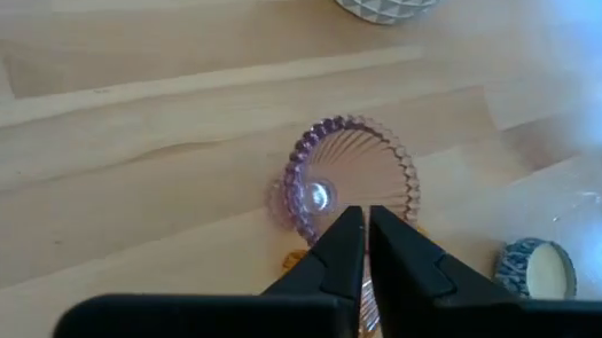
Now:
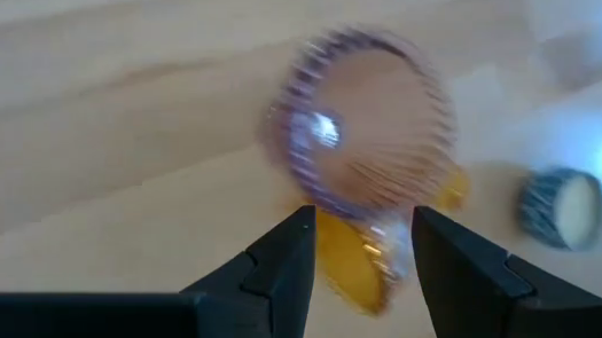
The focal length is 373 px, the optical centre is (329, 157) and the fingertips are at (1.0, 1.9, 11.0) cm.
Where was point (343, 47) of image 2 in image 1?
[328, 127]
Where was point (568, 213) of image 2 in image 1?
[539, 279]
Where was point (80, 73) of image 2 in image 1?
[111, 150]
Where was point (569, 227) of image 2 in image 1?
[541, 292]
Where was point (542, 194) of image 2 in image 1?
[513, 262]
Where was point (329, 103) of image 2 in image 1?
[319, 172]
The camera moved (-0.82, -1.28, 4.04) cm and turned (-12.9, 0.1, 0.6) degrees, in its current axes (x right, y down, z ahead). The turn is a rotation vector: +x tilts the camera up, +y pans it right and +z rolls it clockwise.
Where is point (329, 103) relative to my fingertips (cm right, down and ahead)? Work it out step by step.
In image 1: (319, 172)
Lens distortion: small
Corrected for the turn = (319, 172) rotated by (12.9, -0.1, -0.6) degrees = (318, 87)
Shift in y = 87 - 103 = -16 px
Pixels from centre = 87 - 157 = -70 px
Depth = (focal length × move down - pixels from centre × move ahead) / shift = (373 × (-1.28) - (-70) × 4.04) / (-16) = (-477.44 - (-282.8)) / (-16) = -194.64 / (-16) = 12.2 cm
Right of the camera = (x - centre x) × depth / focal length = (329 - 329) × 12.2 / 373 = 0.0 cm
Down from the camera = (y - centre y) × depth / focal length = (103 - 157) × 12.2 / 373 = -1.8 cm
Offset = (right, down, depth) - fingertips = (0.0, -1.8, 12.2) - (1.0, 1.9, 11.0) = (-1.0, -3.7, 1.2) cm
Between the fingers? no
